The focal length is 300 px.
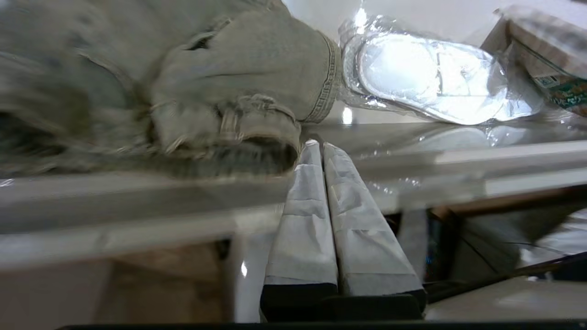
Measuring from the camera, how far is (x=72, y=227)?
0.198 m

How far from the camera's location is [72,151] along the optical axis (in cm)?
23.9

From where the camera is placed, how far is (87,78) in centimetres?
28.5

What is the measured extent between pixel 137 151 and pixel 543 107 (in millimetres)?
670

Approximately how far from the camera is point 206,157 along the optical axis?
251 millimetres

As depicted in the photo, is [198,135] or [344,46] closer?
[198,135]

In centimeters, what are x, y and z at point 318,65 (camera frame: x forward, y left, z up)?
(34.8, -2.8, 12.2)

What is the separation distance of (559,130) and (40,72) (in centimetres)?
73.2

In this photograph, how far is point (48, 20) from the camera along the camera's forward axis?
279 millimetres

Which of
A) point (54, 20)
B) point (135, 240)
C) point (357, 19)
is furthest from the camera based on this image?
point (357, 19)

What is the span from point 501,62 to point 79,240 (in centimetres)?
60.2

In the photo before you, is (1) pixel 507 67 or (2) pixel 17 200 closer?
(2) pixel 17 200

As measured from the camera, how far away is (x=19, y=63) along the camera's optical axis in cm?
23.3

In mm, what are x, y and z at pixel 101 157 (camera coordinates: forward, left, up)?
(245, 158, 10)

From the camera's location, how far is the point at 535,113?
0.560 m

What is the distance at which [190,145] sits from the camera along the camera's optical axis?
0.210 meters

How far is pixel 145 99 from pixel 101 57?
0.206ft

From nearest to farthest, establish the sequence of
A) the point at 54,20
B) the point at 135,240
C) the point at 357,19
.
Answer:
the point at 135,240, the point at 54,20, the point at 357,19

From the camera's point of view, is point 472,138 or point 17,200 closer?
point 17,200

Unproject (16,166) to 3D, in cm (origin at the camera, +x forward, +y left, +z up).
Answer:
(22.5, 20.9, 0.3)

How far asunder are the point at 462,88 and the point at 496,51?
85mm

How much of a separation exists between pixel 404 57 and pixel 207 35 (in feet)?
0.936

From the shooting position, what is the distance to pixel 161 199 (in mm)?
232
